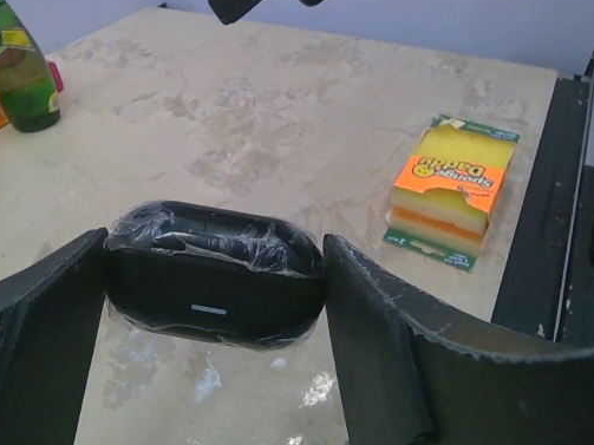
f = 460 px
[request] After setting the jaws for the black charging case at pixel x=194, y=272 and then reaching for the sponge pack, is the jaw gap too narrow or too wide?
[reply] Too narrow
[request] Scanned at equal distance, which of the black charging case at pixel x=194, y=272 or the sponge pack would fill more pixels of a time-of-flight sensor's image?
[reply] The sponge pack
